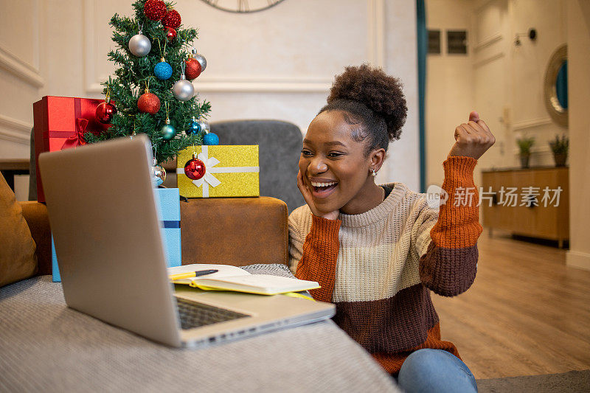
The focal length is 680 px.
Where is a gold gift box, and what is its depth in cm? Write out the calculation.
Pixel: (220, 172)
Opposite edges: (176, 174), (259, 169)
Apparent span = sqrt((259 - 176)**2 + (174 - 169)**2) = 83 px
True span ~ 18.8 cm
Depth = focal length * true span / apparent span = 680 * 18.8 / 83 = 154.0 cm
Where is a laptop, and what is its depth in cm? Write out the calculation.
Pixel: (136, 254)
Opposite edges: (39, 168), (245, 336)
Apparent span = sqrt((245 - 39)**2 + (336 - 168)**2) = 266 px
True span ~ 36.1 cm
Depth = focal length * true span / apparent span = 680 * 36.1 / 266 = 92.3 cm
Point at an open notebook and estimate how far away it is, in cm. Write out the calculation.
Pixel: (240, 281)
Opposite edges: (169, 272), (319, 287)
Apparent span = sqrt((319 - 169)**2 + (287 - 272)**2) = 151 px
True span ~ 23.9 cm
Depth = focal length * true span / apparent span = 680 * 23.9 / 151 = 107.6 cm
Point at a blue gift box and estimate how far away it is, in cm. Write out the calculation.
Pixel: (167, 228)
Opposite edges: (52, 270), (179, 217)
Apparent span = sqrt((179 - 52)**2 + (270 - 217)**2) = 138 px
True span ~ 27.3 cm
Depth = focal length * true span / apparent span = 680 * 27.3 / 138 = 134.5 cm
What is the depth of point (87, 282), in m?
1.004
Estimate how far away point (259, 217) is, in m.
1.456
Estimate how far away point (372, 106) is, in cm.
154.9
